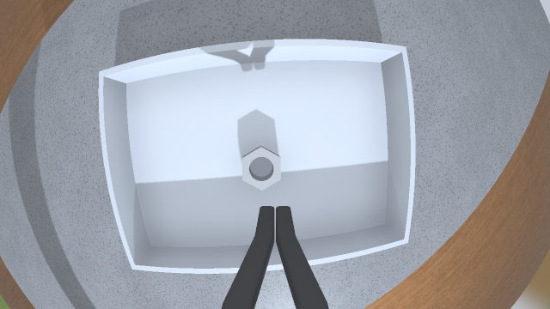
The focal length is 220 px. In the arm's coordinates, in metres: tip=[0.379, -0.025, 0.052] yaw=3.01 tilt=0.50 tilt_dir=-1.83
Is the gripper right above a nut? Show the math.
Nut: pixel (264, 179)
Where the gripper would land: (270, 188)
Offset right in the picture ~ -0.006 m
Offset up in the picture ~ 0.011 m
Picture right, in the arm's axes = (cos(yaw), sin(yaw)) = (cos(3.01), sin(3.01)) = (-0.991, 0.131)
Picture up, in the arm's axes = (-sin(yaw), cos(yaw)) = (-0.131, -0.991)
Move = offset right * picture right + offset up * picture up = -0.006 * (-0.991, 0.131) + 0.011 * (-0.131, -0.991) = (0.005, -0.012) m
Goal = tip + move = (0.379, -0.025) + (0.005, -0.012) = (0.384, -0.037) m
Length of the move = sqrt(0.005**2 + (-0.012)**2) = 0.013 m
Lined up (within 0.02 m)? 0.013 < 0.02, so yes
